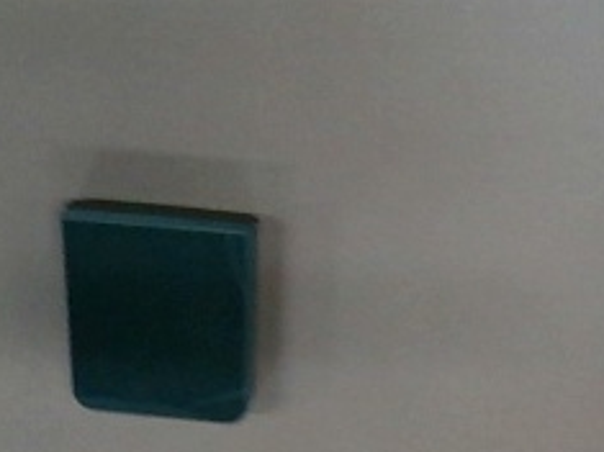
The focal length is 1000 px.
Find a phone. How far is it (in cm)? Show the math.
Pixel: (170, 309)
Edges: (68, 312), (258, 312)
Size in pixels = 258 - 68 = 190 px
Actual size: about 7.2 cm
Distance = focal length * actual size / size in pixels = 1000 * 7.2 / 190 = 37.9 cm
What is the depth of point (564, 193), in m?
0.36
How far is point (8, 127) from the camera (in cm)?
36.9
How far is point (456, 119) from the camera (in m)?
0.36
